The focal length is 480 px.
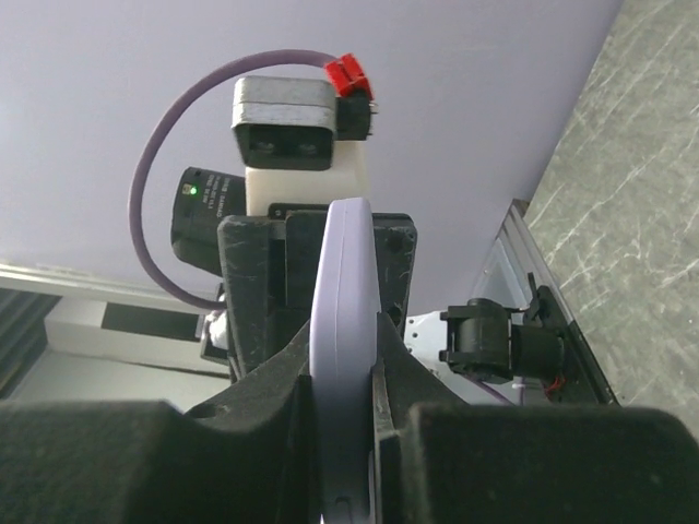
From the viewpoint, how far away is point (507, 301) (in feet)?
2.410

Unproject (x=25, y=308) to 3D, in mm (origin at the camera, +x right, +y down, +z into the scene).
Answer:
(-2130, 305, 3195)

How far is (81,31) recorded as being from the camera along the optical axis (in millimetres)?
639

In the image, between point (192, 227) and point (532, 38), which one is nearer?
point (192, 227)

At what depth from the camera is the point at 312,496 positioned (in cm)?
9.7

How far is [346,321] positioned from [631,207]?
1.616 feet

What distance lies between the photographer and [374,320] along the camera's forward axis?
105mm

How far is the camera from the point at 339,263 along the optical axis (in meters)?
0.111

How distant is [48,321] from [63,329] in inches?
4.24

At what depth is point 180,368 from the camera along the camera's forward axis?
11.719 ft

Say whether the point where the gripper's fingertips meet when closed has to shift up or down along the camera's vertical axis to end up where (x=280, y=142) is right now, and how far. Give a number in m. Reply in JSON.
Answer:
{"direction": "up", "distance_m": 0.069}

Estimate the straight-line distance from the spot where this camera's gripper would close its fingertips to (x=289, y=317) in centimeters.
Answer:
8.7

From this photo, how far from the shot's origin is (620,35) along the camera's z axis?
548 millimetres

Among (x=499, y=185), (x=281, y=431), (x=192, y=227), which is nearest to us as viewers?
(x=281, y=431)

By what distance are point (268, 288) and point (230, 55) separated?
537 mm

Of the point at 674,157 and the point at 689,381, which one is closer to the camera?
the point at 689,381

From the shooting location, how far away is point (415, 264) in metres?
0.850

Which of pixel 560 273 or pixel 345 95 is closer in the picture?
pixel 345 95

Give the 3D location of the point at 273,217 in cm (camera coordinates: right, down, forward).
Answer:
(-3.7, -2.2, 23.3)

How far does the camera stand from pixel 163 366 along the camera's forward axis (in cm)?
355.4

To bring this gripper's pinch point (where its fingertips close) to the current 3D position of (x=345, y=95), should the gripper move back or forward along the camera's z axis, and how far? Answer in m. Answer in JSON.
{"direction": "forward", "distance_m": 0.051}

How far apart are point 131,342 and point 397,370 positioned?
12.216ft

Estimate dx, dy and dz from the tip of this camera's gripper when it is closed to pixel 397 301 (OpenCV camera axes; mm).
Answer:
(21, 0, 70)

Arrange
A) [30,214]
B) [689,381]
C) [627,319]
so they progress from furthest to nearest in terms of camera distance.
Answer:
[30,214] → [627,319] → [689,381]

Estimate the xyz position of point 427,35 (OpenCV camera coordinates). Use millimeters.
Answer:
(104, -301, 622)

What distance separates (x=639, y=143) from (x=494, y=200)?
29.2cm

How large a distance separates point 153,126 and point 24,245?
354 millimetres
